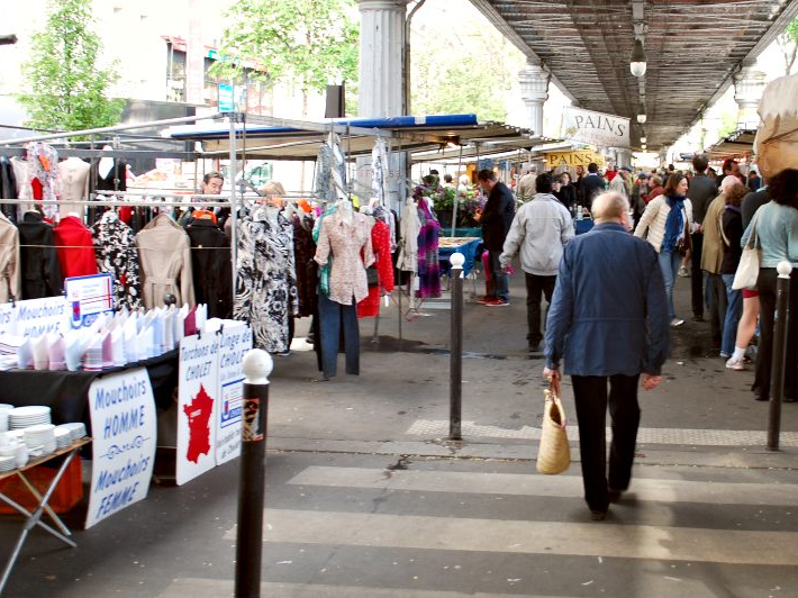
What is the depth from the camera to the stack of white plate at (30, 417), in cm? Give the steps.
Edge pixels: (8, 419), (51, 413)
Real size parallel to the image plane ≈ 21.9 cm
Size in pixels = √((51 − 8)² + (419 − 413)²) = 43 px
Focal length ≈ 930 px
Distance from the camera = focal length × real size / size in pixels = 930 × 21.9 / 43 = 473.7 cm
